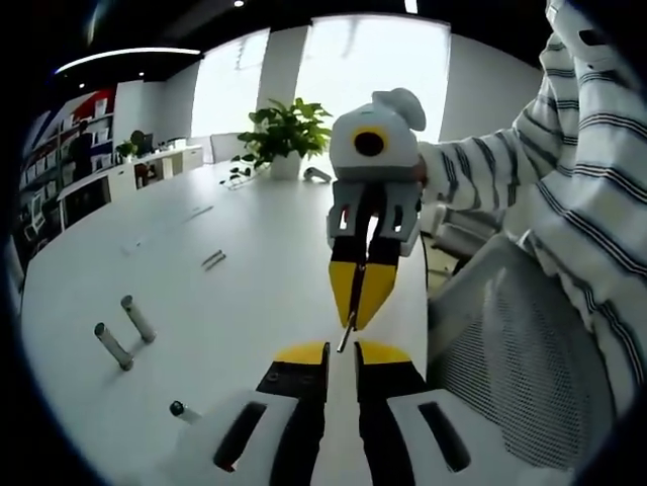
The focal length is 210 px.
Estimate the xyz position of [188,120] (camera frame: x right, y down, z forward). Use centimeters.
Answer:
(-284.3, -238.5, 276.1)

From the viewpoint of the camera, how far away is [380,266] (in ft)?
0.478

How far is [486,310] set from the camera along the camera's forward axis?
223mm

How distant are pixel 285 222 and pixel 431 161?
0.363 meters

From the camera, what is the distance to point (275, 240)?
0.419 meters

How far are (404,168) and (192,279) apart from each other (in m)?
0.332

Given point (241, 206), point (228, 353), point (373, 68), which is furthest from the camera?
point (373, 68)

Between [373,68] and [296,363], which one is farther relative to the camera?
[373,68]

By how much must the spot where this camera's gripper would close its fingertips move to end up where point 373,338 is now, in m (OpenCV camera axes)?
(0.040, 0.056, 0.134)

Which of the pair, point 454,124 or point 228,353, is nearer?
point 228,353

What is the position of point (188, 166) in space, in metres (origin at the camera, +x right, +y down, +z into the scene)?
(-2.091, -1.122, 2.279)

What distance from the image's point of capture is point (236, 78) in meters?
2.247

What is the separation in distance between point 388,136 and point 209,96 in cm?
408.1

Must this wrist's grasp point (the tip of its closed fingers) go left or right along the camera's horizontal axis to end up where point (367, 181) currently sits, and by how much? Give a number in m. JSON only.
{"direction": "right", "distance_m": 0.022}

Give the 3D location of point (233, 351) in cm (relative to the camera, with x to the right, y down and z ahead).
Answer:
(-12.0, 11.8, 20.0)

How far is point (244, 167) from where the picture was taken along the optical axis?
1022 mm

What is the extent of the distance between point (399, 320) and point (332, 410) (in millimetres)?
159

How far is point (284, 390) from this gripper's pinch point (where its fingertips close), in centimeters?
5.9

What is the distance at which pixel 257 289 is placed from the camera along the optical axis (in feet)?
0.971

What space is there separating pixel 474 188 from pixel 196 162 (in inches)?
128.82

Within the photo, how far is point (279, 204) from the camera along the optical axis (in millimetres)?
597

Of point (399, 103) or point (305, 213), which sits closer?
point (399, 103)

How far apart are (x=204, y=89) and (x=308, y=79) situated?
7.047 ft

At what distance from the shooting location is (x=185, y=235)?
1.264 feet

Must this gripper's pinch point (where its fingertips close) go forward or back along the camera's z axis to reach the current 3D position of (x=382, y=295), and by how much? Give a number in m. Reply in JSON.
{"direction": "forward", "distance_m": 0.023}

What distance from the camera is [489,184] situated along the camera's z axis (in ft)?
0.783

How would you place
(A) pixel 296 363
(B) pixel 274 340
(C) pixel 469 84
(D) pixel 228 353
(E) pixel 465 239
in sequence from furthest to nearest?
(C) pixel 469 84
(E) pixel 465 239
(B) pixel 274 340
(D) pixel 228 353
(A) pixel 296 363
